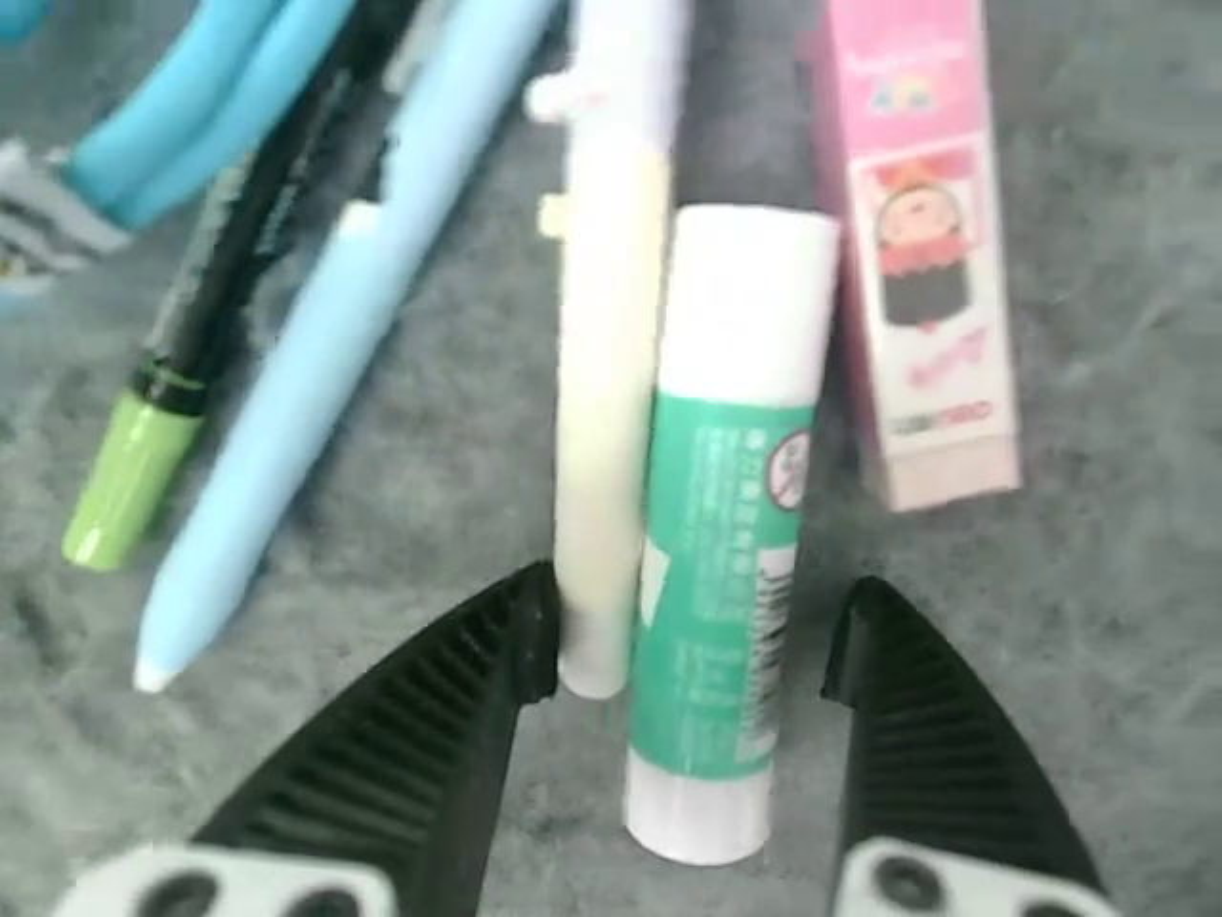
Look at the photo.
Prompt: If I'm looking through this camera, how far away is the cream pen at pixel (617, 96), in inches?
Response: 4.1

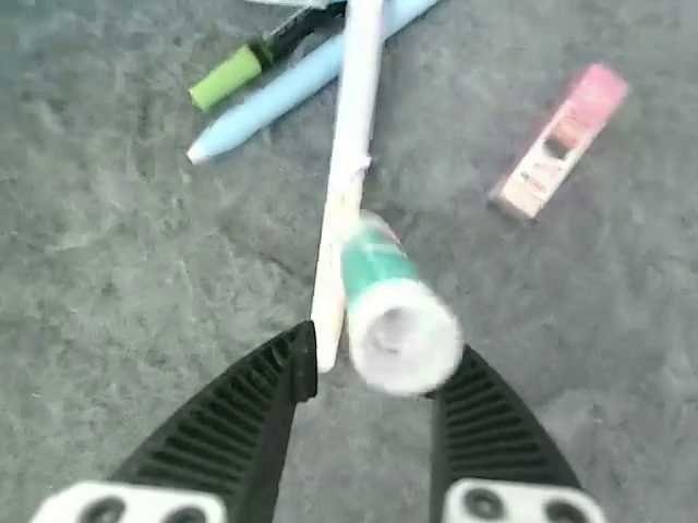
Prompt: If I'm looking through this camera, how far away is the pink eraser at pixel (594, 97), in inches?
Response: 7.2

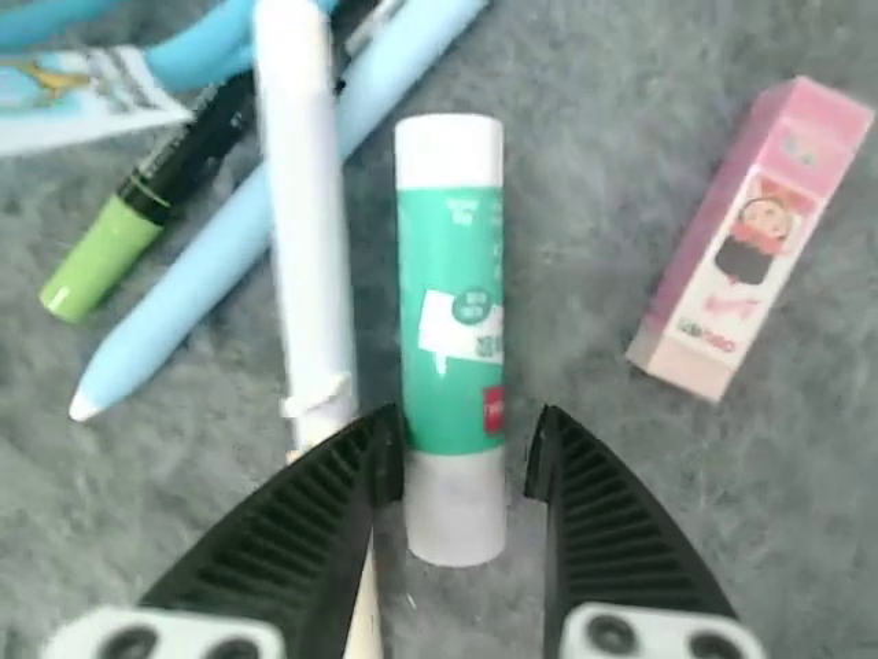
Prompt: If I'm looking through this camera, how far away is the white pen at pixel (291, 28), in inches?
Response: 4.2

